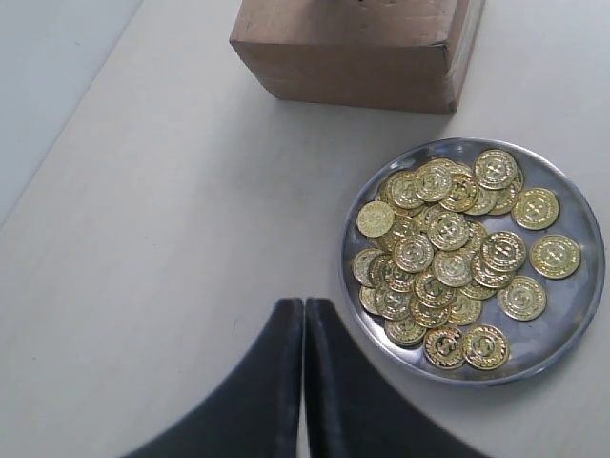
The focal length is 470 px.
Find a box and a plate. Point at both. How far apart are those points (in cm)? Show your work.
Box: at (395, 54), depth ≈ 36.0 cm
Plate: at (540, 341), depth ≈ 35.0 cm
Gap in the image plane ≈ 24.0 cm
Depth gap = 36.0 - 35.0 = 1.0 cm
Straight-line distance = √(gap in the image plane² + depth gap²) = √(24.0² + 1.0²) = 24.0 cm
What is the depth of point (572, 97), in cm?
39.3
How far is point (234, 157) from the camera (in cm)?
51.0
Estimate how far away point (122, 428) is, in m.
0.467
